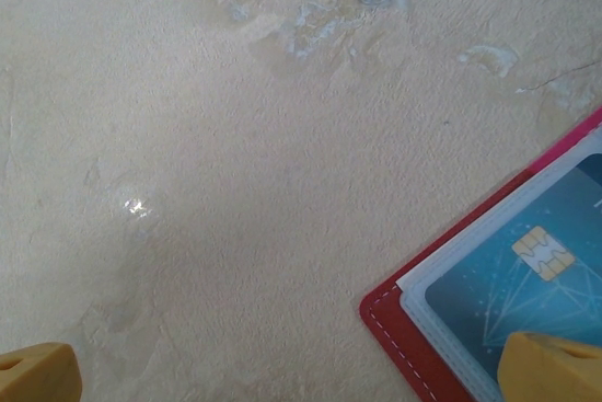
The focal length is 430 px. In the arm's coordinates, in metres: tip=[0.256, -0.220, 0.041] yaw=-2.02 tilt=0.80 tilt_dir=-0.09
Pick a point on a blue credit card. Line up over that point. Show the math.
Blue credit card: at (555, 274)
Spot straight below the gripper: (320, 350)
Error right in the picture ≈ 0.059 m
Error up in the picture ≈ 0.018 m
Picture right, in the arm's axes = (cos(yaw), sin(yaw)) = (cos(-2.02), sin(-2.02)) = (-0.434, -0.901)
Picture up, in the arm's axes = (-sin(yaw), cos(yaw)) = (0.901, -0.434)
Move = error right × picture right + error up × picture up = 0.059 × (-0.434, -0.901) + 0.018 × (0.901, -0.434) = (-0.009, -0.061) m
Target = tip + move = (0.256, -0.220) + (-0.009, -0.061) = (0.247, -0.281) m
Distance to move = √((-0.009)² + (-0.061)²) = 0.062 m
Lined up before the move (within 0.02 m)? 0.062 ≥ 0.02, so no
